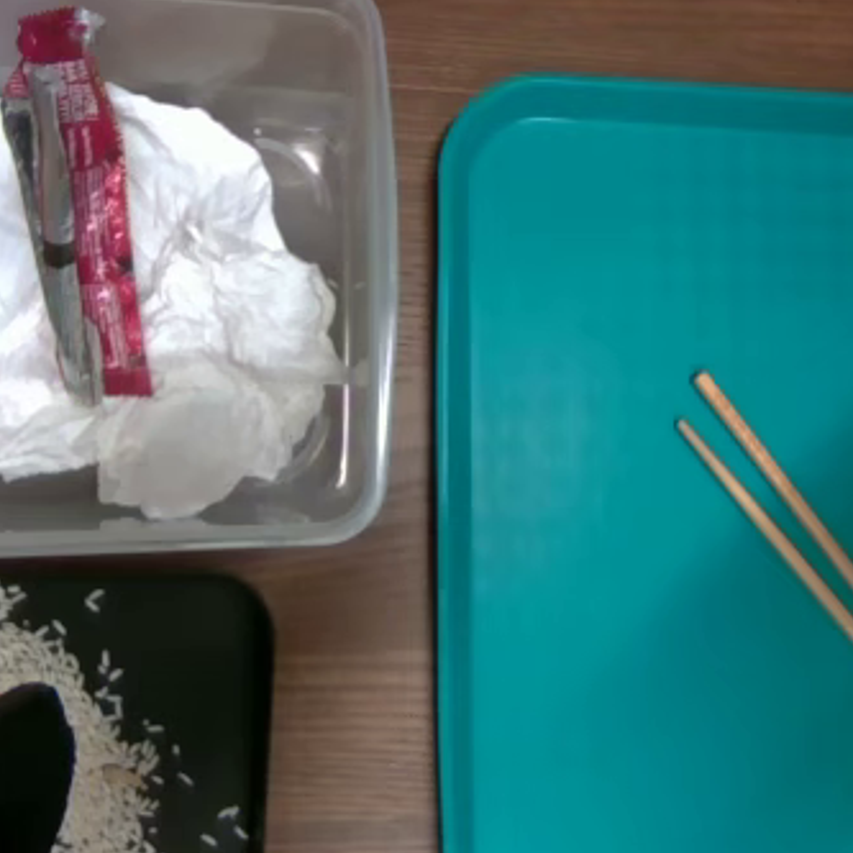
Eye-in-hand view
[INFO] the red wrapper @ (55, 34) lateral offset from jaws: 12.6cm left.
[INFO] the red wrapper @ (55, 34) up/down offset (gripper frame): 7.2cm up.
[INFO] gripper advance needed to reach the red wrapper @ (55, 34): 20.9cm.
